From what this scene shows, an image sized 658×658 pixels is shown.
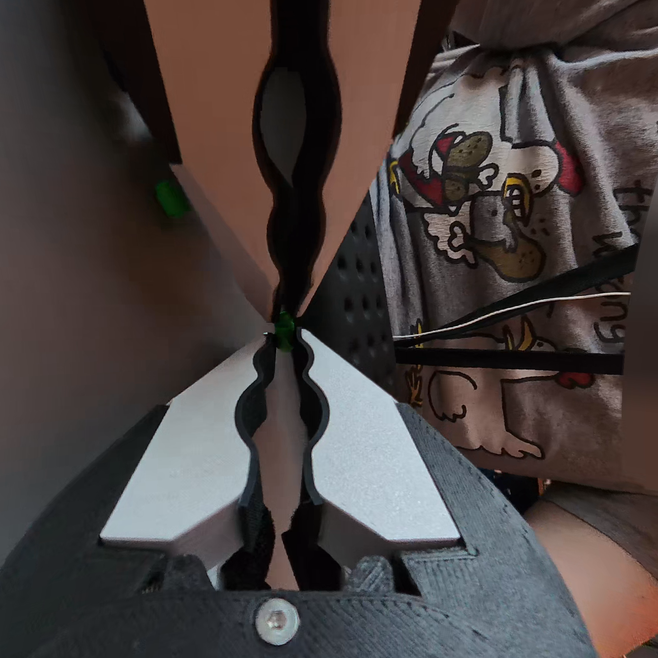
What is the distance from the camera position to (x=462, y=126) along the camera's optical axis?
0.277m

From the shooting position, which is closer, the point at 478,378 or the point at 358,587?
the point at 358,587

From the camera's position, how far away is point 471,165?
27.1cm

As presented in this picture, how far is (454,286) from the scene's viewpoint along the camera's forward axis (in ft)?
0.953

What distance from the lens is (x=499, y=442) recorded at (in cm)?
31.8

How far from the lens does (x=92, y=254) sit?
95 millimetres

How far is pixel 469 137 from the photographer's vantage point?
0.274m

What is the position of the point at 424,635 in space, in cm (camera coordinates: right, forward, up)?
(1.3, 4.6, -4.1)

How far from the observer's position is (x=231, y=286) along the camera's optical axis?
14.2 centimetres

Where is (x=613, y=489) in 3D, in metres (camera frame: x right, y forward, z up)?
(0.222, 0.303, -0.129)

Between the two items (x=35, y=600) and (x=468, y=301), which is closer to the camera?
(x=35, y=600)

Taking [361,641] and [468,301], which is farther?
[468,301]

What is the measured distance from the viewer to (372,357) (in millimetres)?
206

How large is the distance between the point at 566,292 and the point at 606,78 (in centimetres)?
12.2

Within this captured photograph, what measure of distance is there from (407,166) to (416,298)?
3.84 inches

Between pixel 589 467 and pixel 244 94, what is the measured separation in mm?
346

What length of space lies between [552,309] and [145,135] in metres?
0.269
